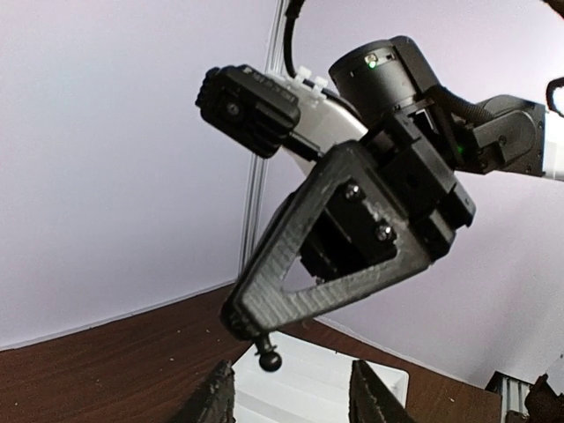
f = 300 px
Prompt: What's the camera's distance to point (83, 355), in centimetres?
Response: 39.0

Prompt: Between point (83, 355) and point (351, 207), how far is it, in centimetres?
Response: 52.3

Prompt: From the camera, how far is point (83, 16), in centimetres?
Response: 34.3

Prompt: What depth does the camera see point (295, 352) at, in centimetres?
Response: 49.7

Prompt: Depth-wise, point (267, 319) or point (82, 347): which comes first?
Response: point (267, 319)

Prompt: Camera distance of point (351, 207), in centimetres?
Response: 11.7

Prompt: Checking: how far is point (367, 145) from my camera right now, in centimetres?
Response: 13.2

